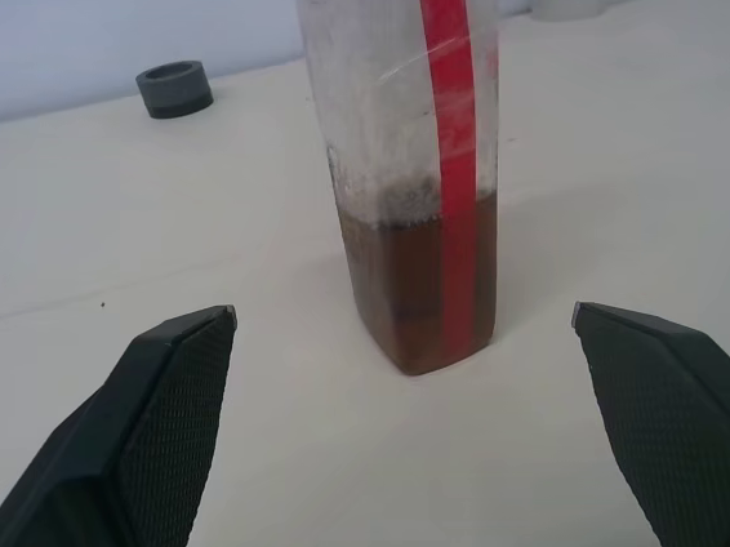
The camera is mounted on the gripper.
How far away from the viewer does the point at column 387, row 192 sit? Answer in inches.
6.2 inches
Please tell me the depth of the point at column 490, row 368 as seen from the camera. Answer in inches.
7.9 inches
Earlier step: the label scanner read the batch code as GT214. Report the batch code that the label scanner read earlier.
The batch code was GT214.
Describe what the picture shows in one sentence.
A clear container with a red vertical stripe, partly filled with dark brown liquid, stands on a white surface between two black gripper fingers, with a small dark grey ring-shaped object behind it.
depth from camera for the drink at pixel column 418, row 285
Answer in inches.
6.9 inches
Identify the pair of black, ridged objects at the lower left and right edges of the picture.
They are the fingers of the gripper.
